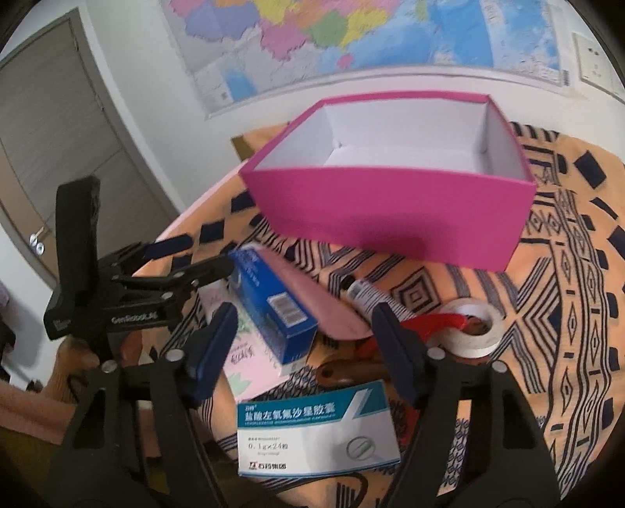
[INFO] est. distance the spot at <245, 106> to the white medicine box at <316, 430>: 682 millimeters.
[INFO] the spot at <374, 198> observed depth: 194 millimeters.
[INFO] the white medicine box at <316, 430> camera range: 130 millimeters.
[INFO] distance the open magenta box at <391, 219> to the tape roll at <475, 324>: 119 millimeters.
[INFO] the tape roll at <475, 324> camera depth: 151 millimeters.
[INFO] depth at the spot at <245, 106>: 559 millimeters.
